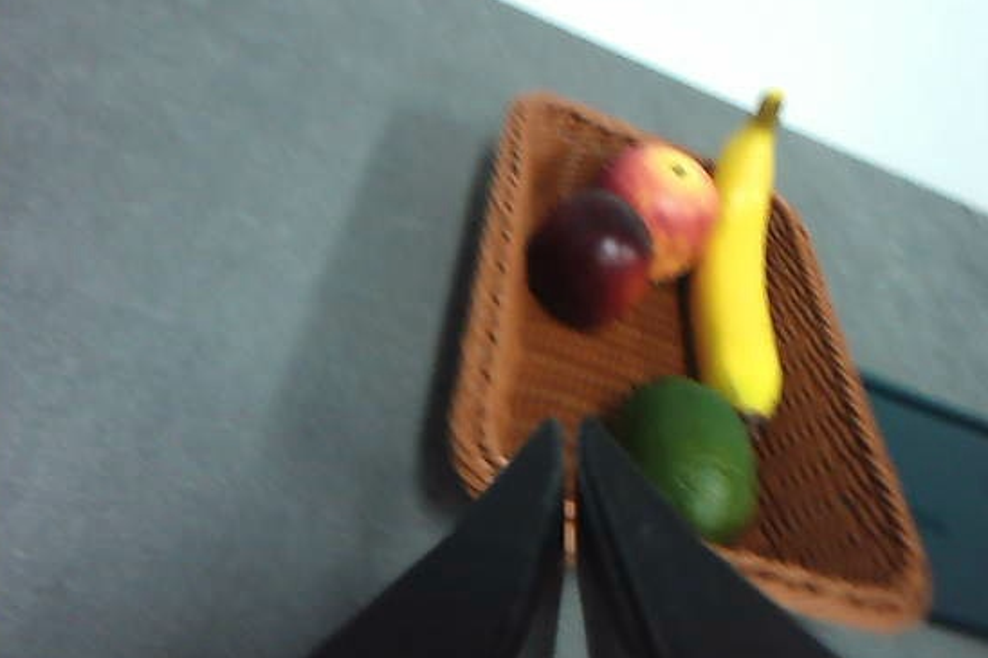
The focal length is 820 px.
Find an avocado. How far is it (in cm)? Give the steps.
Position in the image: (696, 455)
Opposite edges: (641, 387), (752, 515)
Size in the image = √((752 − 641)² + (515 − 387)²) = 169 px
Real size ≈ 6.5 cm
Distance from the camera = focal length × real size ÷ size in the image = 820 × 6.5 ÷ 169 = 31.5 cm
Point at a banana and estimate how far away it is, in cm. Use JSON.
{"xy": [736, 264], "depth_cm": 43.9}
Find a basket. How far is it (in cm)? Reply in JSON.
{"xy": [494, 334], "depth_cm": 30.7}
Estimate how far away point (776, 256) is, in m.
0.48
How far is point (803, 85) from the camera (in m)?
0.78
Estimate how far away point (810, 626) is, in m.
0.35
